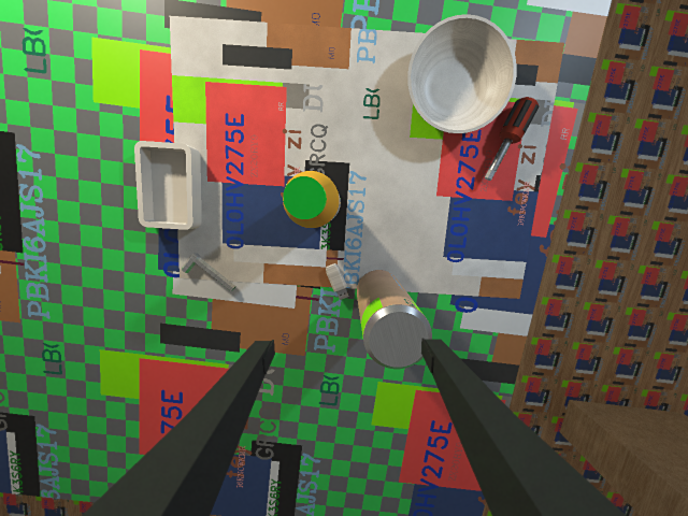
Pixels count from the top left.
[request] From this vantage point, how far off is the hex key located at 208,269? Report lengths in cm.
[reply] 33.3 centimetres
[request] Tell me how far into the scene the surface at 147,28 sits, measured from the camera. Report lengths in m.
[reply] 0.297 metres
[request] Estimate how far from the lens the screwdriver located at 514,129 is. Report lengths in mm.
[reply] 292 millimetres
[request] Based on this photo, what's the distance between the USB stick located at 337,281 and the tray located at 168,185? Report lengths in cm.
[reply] 22.3 centimetres
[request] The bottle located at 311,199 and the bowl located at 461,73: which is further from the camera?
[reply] the bowl
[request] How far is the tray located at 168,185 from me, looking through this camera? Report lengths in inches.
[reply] 12.6 inches
